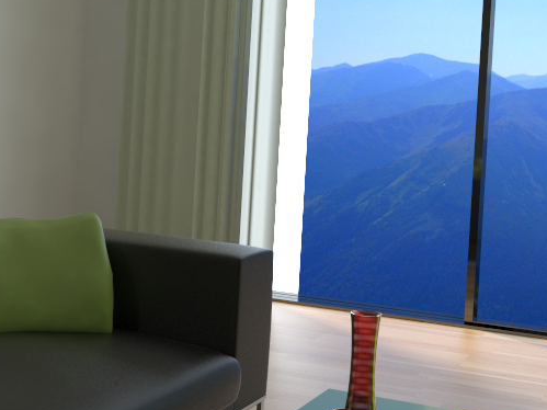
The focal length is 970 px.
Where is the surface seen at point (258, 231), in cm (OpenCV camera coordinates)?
(-8, 14, 528)

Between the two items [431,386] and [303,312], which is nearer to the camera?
[431,386]

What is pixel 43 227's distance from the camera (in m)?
2.98

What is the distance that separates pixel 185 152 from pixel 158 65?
0.53 m

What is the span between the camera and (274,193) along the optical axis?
5215 mm

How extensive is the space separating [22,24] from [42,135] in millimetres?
648

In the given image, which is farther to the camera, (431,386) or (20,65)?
(20,65)

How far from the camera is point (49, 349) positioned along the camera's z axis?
2.66 m

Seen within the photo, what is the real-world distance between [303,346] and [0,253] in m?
1.87

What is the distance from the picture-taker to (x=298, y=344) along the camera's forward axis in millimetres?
4455

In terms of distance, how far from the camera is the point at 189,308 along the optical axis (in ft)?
9.70

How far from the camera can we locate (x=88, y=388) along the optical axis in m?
2.38

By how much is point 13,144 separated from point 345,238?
20.7 feet

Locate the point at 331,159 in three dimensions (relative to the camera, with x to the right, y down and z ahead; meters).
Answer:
(0.66, -0.52, 11.08)

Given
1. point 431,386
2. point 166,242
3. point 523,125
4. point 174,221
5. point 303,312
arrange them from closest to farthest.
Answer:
point 166,242, point 431,386, point 303,312, point 174,221, point 523,125

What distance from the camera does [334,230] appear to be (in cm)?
1118

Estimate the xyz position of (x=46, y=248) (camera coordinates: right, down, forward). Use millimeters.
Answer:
(-672, 126, 2927)

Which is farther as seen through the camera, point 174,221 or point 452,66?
point 452,66

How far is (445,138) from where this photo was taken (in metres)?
11.0

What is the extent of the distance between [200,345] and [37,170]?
2.95 m

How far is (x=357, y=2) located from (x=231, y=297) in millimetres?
8516

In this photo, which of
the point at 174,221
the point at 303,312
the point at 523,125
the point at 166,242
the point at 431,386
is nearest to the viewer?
the point at 166,242

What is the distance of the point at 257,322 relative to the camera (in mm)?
3019
